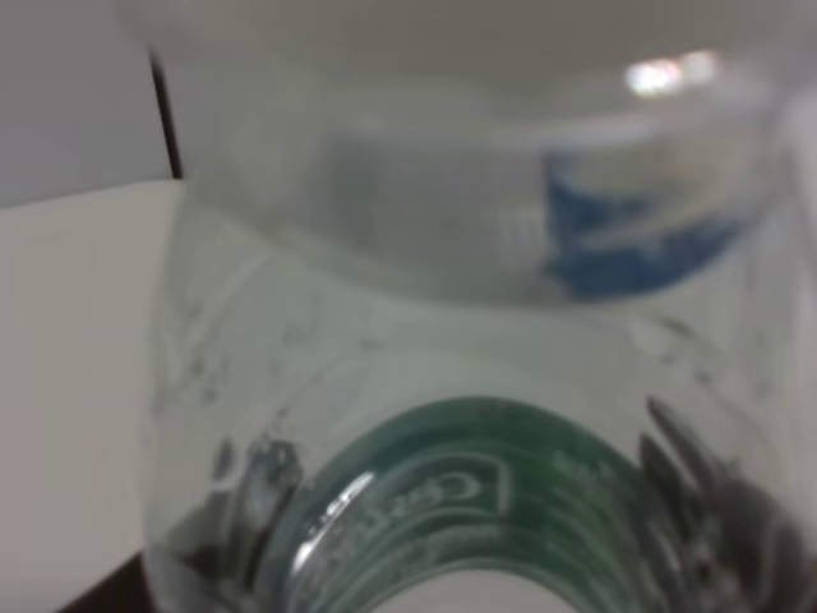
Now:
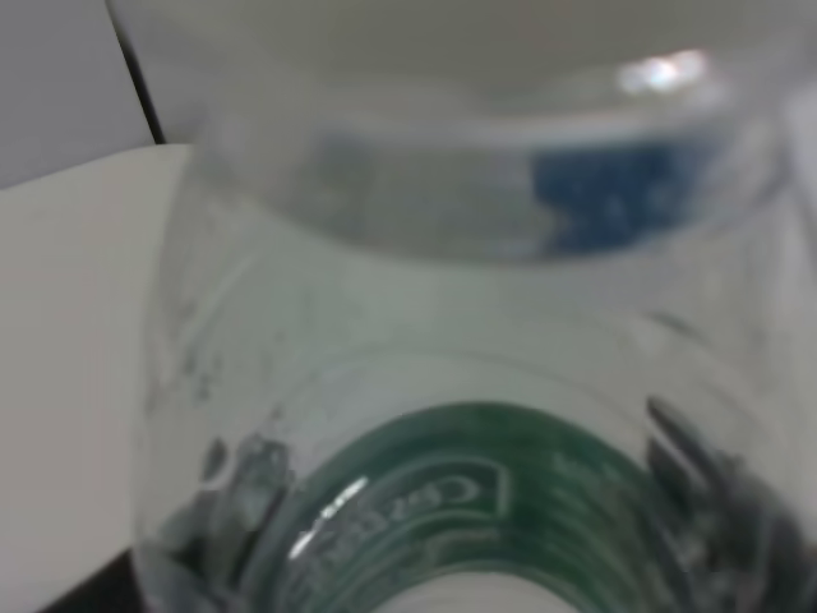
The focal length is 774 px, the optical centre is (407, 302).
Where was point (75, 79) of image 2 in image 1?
[96, 99]
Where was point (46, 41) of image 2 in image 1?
[72, 59]
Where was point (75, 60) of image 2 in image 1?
[98, 80]
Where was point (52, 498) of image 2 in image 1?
[44, 520]
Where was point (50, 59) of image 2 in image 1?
[74, 77]
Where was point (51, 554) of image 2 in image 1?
[40, 577]
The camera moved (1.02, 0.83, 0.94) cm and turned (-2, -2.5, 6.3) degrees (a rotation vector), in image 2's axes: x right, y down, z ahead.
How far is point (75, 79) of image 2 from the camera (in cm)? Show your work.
Same point in image 1: (96, 99)
Lens distortion: small
With the camera's turn undone = (96, 99) rotated by (2, 2.5, -6.3) degrees = (110, 107)
Disparity in x = 110 - 75 = 35 px
Pixels from centre = 110 - 407 = -297 px
Depth = (focal length * move right - pixels from centre * move ahead) / disparity = (774 * 1.02 - (-297) * 0.94) / 35 = (789.48 - (-279.18)) / 35 = 1068.66 / 35 = 30.5 cm
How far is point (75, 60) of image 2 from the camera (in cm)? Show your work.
Same point in image 1: (98, 80)
Lens distortion: small
With the camera's turn undone = (98, 80) rotated by (2, 2.5, -6.3) degrees = (110, 88)
Disparity in x = 110 - 75 = 35 px
Pixels from centre = 110 - 407 = -297 px
Depth = (focal length * move right - pixels from centre * move ahead) / disparity = (774 * 1.02 - (-297) * 0.94) / 35 = (789.48 - (-279.18)) / 35 = 1068.66 / 35 = 30.5 cm
